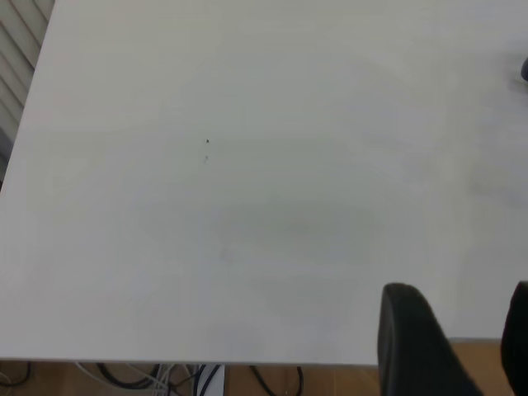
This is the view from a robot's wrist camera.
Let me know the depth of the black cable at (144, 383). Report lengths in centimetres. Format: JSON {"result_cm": 148}
